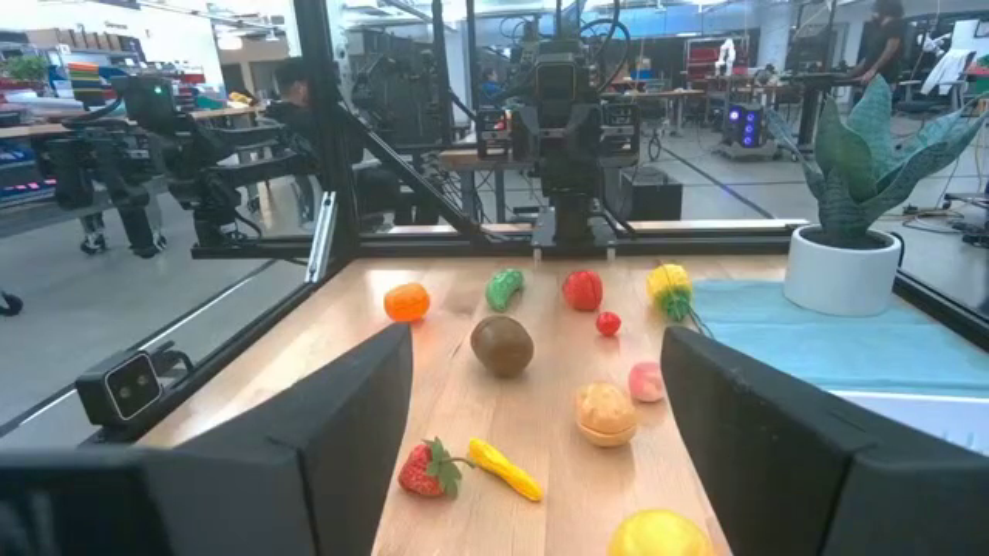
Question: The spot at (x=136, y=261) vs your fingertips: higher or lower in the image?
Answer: In the image, the spot at (x=136, y=261) appears higher than the fingertips.

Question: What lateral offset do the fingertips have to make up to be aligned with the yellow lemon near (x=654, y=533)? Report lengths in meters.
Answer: Close to 0.07m right.

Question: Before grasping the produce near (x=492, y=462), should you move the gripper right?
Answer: Nope

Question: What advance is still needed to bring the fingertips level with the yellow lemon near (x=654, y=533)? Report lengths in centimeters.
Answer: Still 9cm.

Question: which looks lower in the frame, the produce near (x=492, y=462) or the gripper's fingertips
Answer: The produce near (x=492, y=462) is lower in the frame.

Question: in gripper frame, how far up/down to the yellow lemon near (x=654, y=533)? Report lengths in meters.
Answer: It's 0.15m down.

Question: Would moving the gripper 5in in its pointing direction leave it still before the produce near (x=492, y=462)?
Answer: Yep

